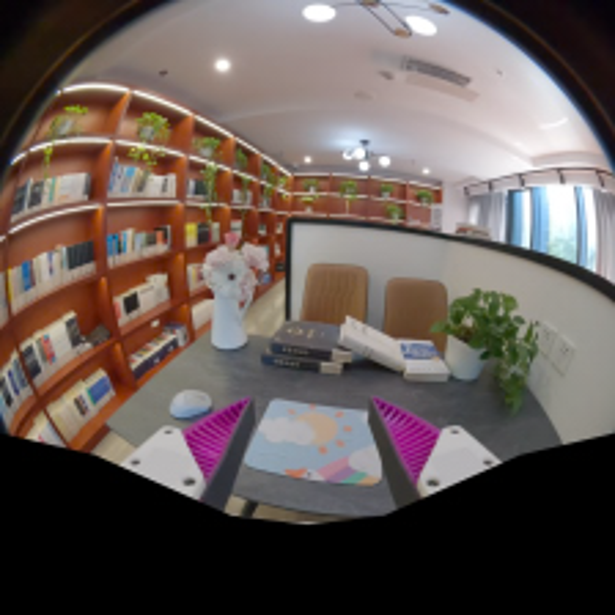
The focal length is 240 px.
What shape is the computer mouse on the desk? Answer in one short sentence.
The mouse is a rounded oval.
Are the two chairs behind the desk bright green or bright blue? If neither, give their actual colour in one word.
Brown
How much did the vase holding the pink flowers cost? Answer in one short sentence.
I can't tell the vase's price from a photo.
Estimate the camera's range to the grey table at pixel (468, 418).
446 millimetres
